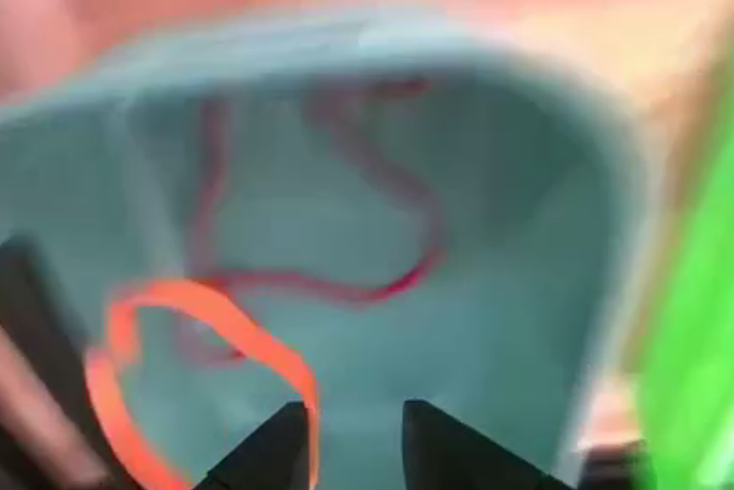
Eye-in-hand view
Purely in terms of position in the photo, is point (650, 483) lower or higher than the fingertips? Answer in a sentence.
In the photo, point (650, 483) appears lower than the fingertips.

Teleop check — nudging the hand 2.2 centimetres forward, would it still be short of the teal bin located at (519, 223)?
Yes

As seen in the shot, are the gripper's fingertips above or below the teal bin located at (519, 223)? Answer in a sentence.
In the shot, the gripper's fingertips are below the teal bin located at (519, 223).

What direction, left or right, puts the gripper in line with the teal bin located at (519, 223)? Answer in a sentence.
To bring the tool in line with the teal bin located at (519, 223), nudge it right.

